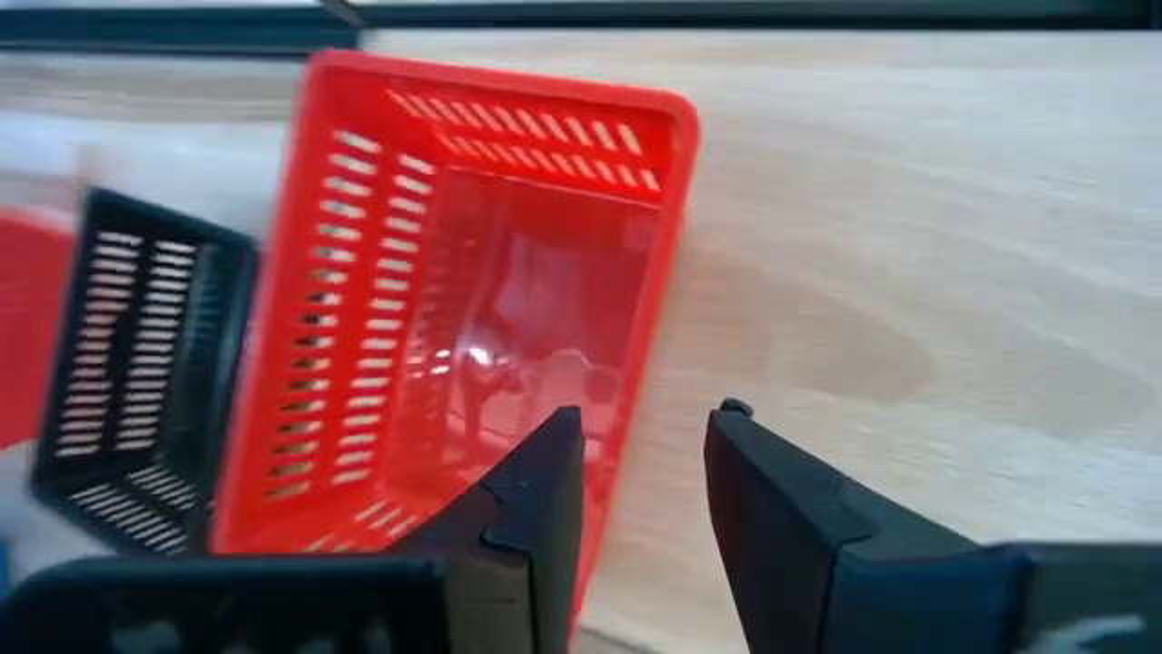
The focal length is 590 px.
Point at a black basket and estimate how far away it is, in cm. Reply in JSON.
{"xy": [137, 371], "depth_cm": 30.8}
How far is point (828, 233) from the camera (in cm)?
17.4
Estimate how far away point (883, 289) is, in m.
0.169
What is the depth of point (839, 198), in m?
0.173
